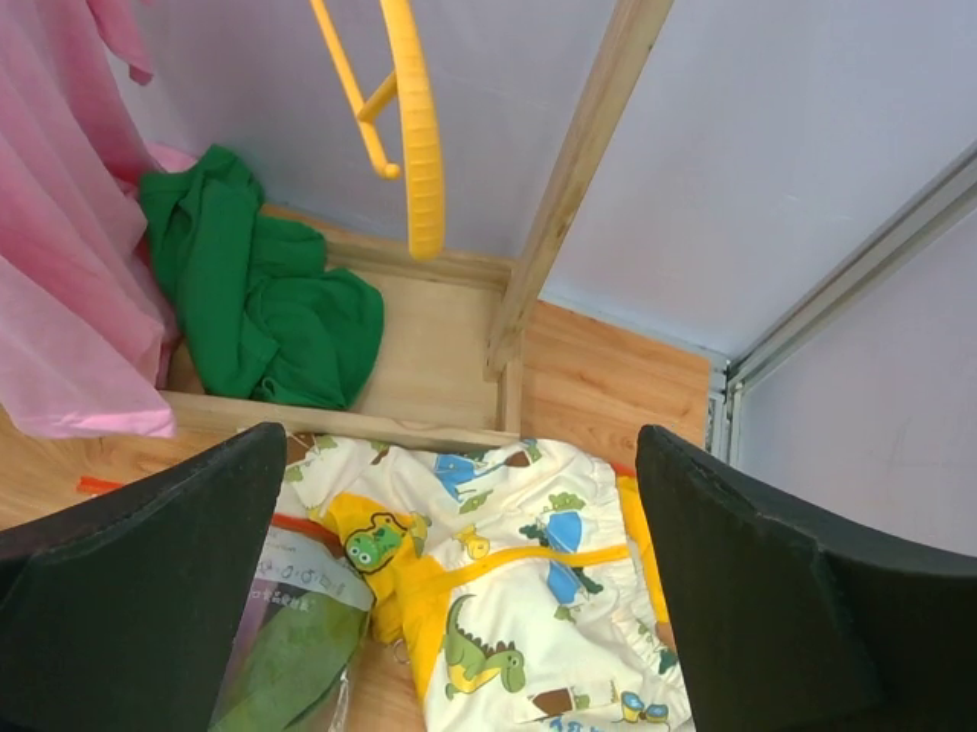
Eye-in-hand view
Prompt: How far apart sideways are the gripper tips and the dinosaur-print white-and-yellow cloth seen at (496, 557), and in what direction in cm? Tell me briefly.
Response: 1.7 centimeters to the right, roughly.

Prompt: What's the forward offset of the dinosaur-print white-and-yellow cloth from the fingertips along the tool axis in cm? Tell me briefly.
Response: Around 12.2 centimeters forward.

